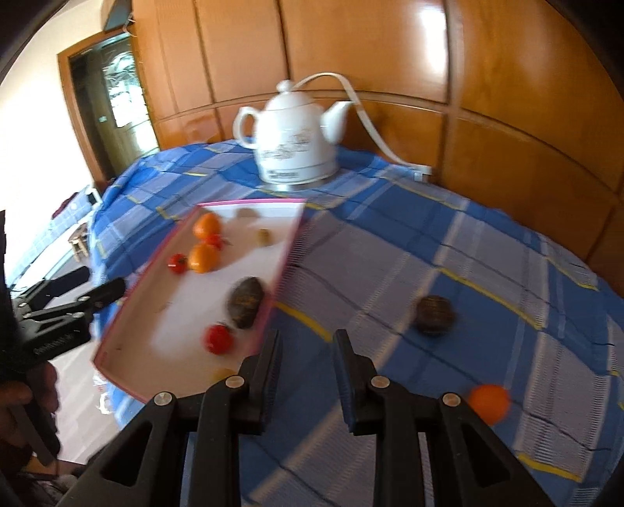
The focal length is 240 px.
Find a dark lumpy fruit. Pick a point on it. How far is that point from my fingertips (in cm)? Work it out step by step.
Where the fingertips would meet: pixel (308, 338), depth ≈ 12.9 cm
Dark lumpy fruit: pixel (245, 298), depth ≈ 21.6 cm
Ahead = object depth - fingertip depth = 21.6 - 12.9 = 8.7 cm
Right of the fingertips ≈ -5.7 cm
Down from the fingertips ≈ -1.3 cm
Total distance = √(ahead² + right² + down²) = √(8.7² + (-5.7)² + (-1.3)²) = 10.5 cm
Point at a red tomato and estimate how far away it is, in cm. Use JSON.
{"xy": [217, 338], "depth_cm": 19.8}
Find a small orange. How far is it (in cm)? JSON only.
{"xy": [204, 257], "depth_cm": 27.0}
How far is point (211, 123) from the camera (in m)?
0.753
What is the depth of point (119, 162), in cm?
276.5
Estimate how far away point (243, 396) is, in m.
0.072
